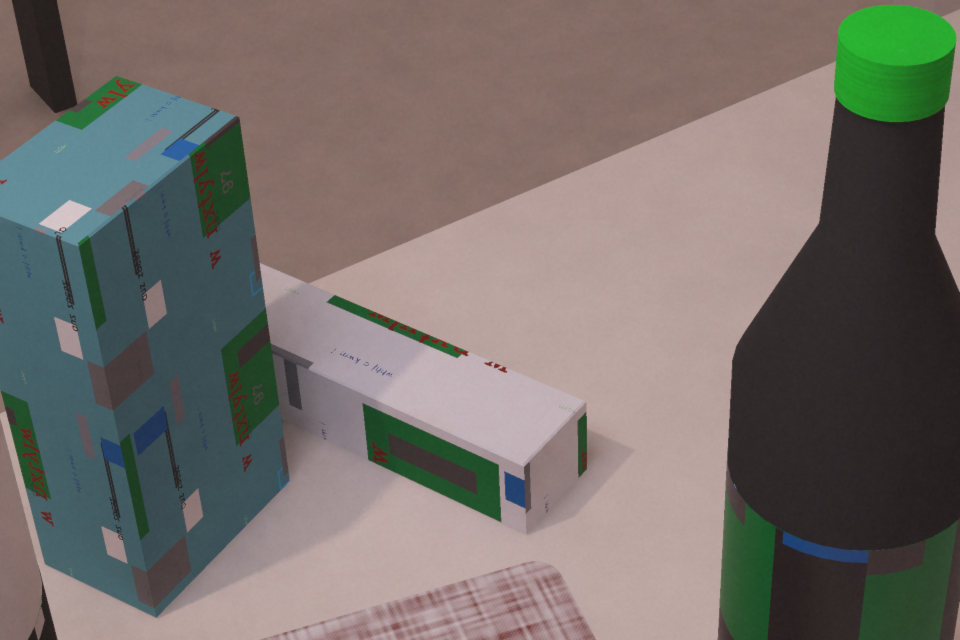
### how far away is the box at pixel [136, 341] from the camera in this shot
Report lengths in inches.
27.9 in

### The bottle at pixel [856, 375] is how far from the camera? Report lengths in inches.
22.0 in

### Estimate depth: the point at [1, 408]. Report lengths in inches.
89.1 in

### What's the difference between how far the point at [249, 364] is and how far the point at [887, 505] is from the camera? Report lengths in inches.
8.0 in

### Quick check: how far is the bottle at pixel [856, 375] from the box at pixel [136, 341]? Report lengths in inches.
10.7 in

